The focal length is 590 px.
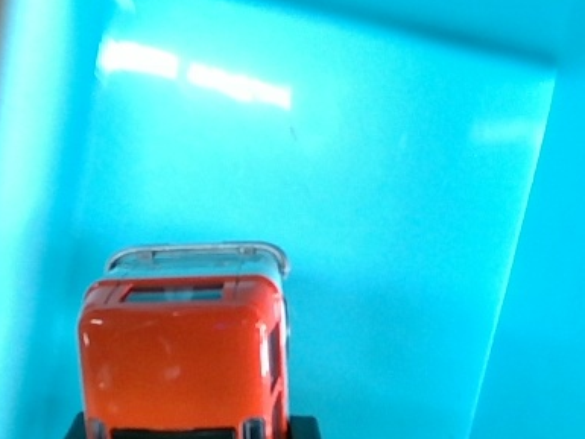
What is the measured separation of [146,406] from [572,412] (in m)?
0.194

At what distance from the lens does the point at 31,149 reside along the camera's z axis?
0.675 feet

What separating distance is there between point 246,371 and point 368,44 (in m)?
0.203

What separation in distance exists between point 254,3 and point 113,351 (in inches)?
7.84

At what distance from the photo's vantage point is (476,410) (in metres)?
0.305

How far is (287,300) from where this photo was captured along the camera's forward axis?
0.288m

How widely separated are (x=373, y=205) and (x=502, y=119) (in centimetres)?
7.7

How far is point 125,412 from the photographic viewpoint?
12.2cm

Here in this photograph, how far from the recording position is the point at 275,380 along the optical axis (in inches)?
5.19

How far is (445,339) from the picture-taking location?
0.996ft

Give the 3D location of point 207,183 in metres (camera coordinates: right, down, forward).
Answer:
(-0.041, -0.017, 0.277)

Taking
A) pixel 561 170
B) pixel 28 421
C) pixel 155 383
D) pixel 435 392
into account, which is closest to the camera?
pixel 155 383

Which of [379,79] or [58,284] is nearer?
[58,284]

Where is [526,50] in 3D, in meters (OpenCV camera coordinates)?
(0.105, -0.076, 0.276)

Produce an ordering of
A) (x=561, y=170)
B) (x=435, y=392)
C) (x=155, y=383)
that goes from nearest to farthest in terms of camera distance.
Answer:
(x=155, y=383) < (x=561, y=170) < (x=435, y=392)

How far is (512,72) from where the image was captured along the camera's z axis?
29.6 centimetres

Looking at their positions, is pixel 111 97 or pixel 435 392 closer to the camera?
pixel 111 97

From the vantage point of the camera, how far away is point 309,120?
28.3 cm

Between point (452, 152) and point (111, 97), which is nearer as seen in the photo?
point (111, 97)

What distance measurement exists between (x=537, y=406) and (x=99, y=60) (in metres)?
0.248

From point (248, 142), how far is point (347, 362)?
0.120 meters

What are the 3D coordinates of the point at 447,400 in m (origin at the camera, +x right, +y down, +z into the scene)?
(0.079, 0.093, 0.305)

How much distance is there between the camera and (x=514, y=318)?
29.3 cm
